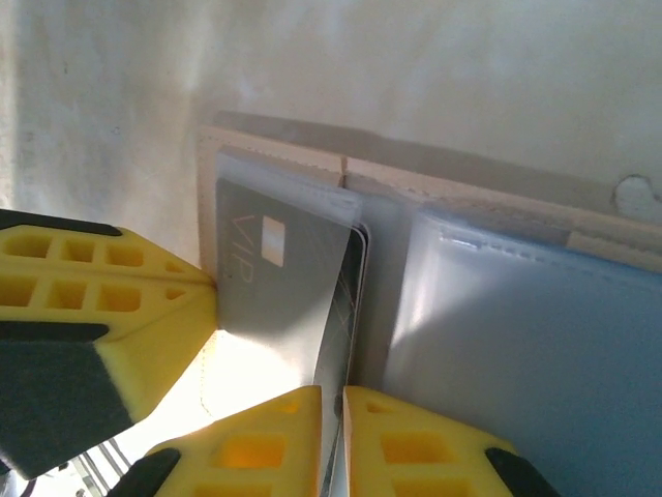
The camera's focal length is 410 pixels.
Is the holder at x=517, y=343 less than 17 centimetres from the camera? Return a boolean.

true

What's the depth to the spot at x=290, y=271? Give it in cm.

roughly 10.2 centimetres

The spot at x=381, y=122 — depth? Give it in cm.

roughly 8.7 centimetres

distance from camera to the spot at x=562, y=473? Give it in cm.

roughly 7.1 centimetres

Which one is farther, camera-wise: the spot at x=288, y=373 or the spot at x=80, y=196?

the spot at x=80, y=196

